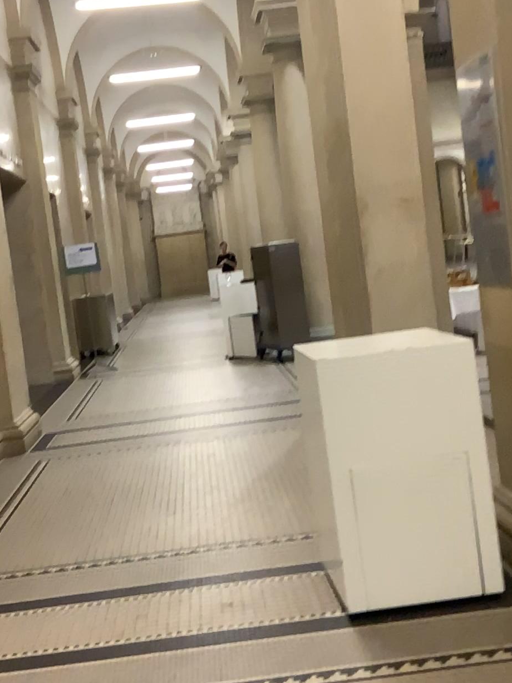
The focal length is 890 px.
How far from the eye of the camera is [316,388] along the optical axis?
344cm

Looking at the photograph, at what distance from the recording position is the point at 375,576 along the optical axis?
11.3ft

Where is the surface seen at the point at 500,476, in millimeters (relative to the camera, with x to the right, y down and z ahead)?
(1012, 557, 3787)

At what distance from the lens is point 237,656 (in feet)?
10.6

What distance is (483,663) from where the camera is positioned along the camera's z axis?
298 cm

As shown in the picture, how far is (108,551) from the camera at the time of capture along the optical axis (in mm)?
4463

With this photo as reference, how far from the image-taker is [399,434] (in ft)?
11.2

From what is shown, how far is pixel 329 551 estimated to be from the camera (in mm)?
3891

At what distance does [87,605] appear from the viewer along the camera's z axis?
12.5ft

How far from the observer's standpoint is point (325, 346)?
3487 millimetres
